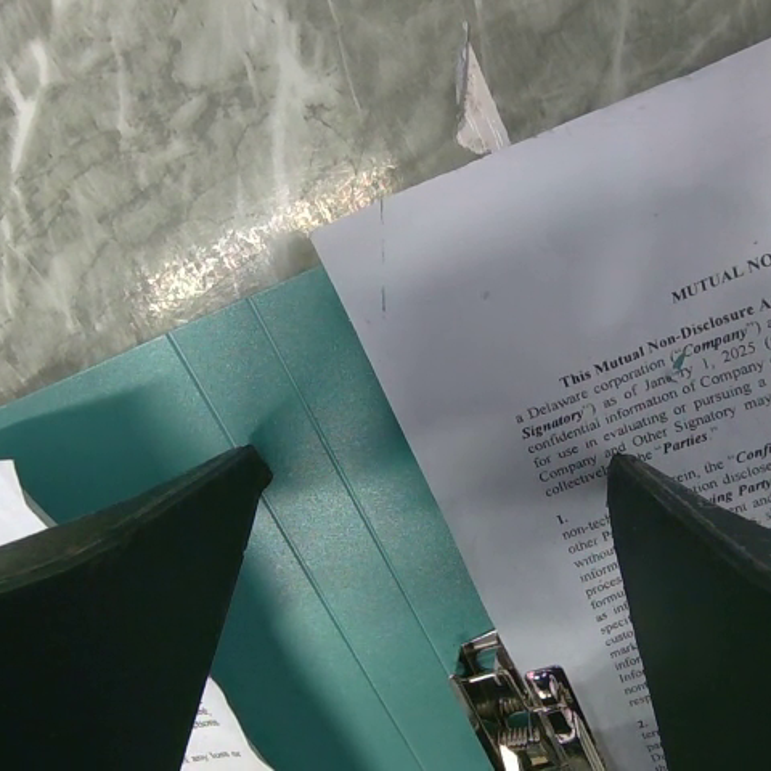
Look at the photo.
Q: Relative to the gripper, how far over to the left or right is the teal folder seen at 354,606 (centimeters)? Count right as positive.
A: -2.0
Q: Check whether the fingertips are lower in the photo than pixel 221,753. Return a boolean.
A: false
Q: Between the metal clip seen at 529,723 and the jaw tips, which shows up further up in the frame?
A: the jaw tips
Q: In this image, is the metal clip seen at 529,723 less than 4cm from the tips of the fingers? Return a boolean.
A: false
